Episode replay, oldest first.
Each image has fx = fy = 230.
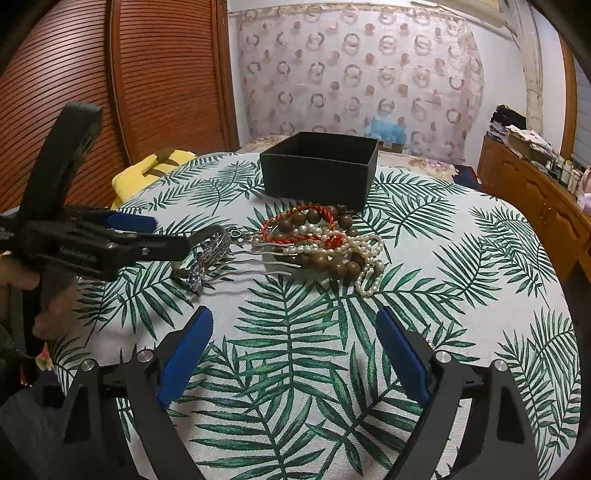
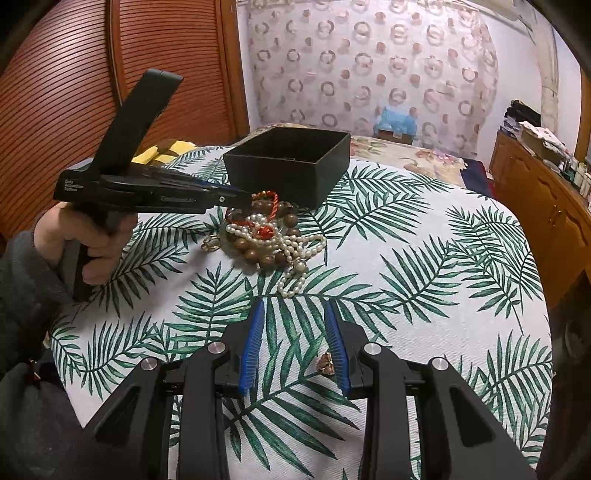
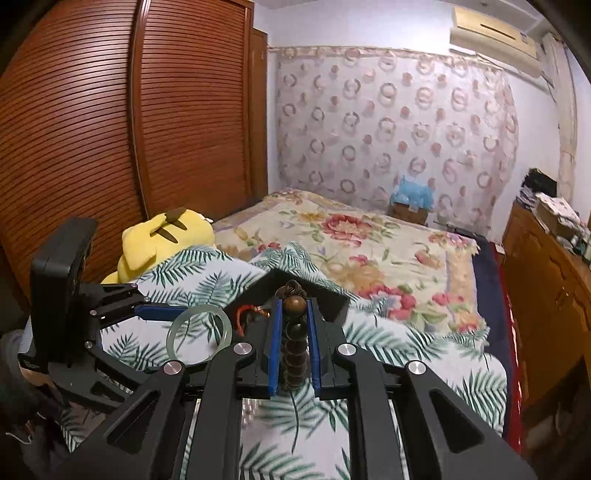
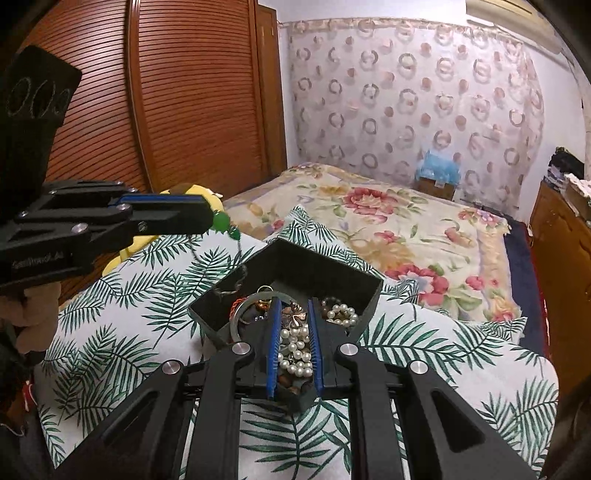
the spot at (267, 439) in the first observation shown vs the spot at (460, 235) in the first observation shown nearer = The spot at (267, 439) in the first observation shown.
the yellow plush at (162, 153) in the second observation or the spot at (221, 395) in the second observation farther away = The yellow plush at (162, 153) in the second observation.
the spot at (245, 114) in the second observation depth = 2036 mm.
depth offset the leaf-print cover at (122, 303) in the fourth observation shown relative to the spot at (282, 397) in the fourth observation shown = 115 mm.
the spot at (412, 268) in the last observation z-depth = 659 mm.
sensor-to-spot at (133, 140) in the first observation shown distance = 693 mm.
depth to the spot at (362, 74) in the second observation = 1487 mm.
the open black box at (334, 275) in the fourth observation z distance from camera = 226 mm.
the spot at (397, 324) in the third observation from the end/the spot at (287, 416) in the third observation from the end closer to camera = The spot at (287, 416) in the third observation from the end.
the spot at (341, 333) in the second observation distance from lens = 89 mm.
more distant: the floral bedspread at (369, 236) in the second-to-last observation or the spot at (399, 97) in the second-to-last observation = The spot at (399, 97) in the second-to-last observation.
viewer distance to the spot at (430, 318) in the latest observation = 209 mm.
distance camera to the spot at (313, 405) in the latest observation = 159 mm.
